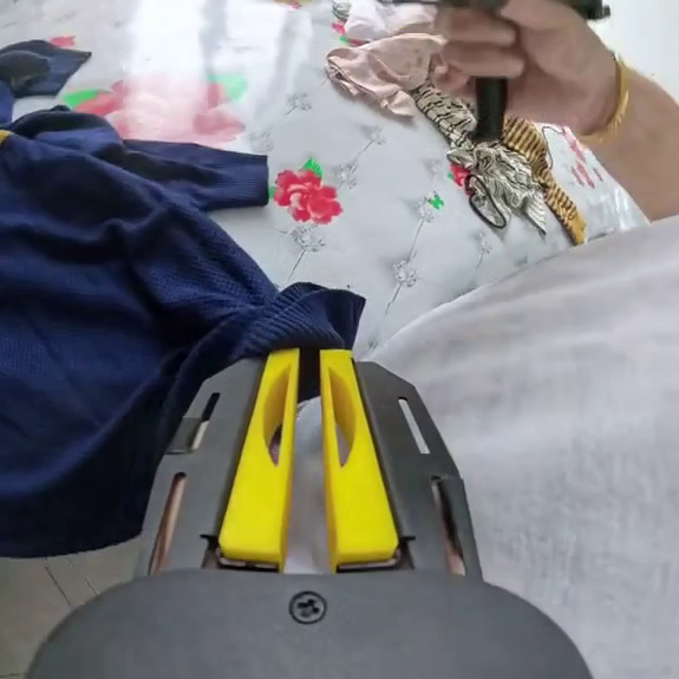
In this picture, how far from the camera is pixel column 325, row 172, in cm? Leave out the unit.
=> 38.0
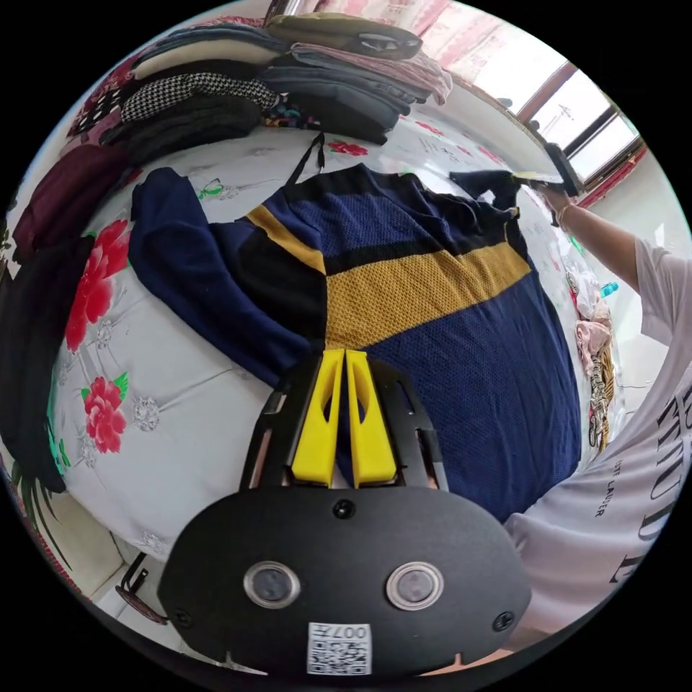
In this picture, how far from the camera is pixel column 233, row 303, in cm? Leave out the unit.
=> 15.3
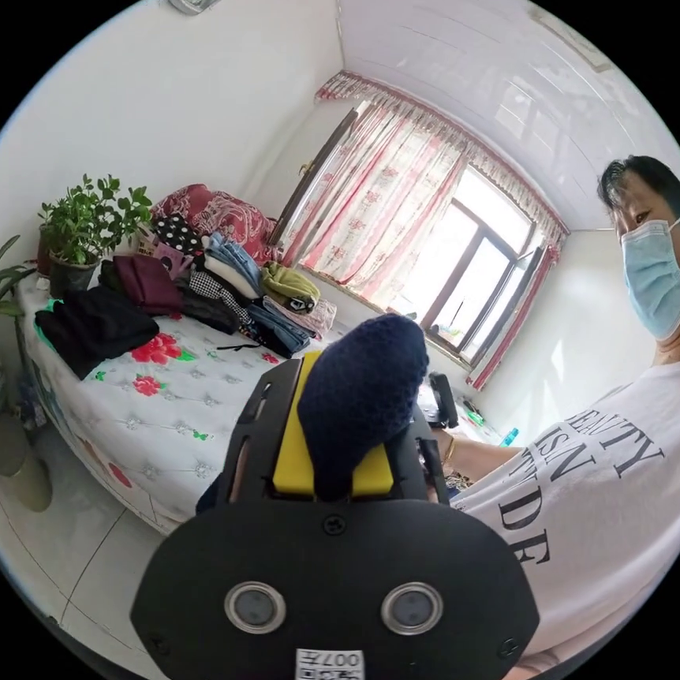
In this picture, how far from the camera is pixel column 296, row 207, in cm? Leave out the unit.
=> 167.4
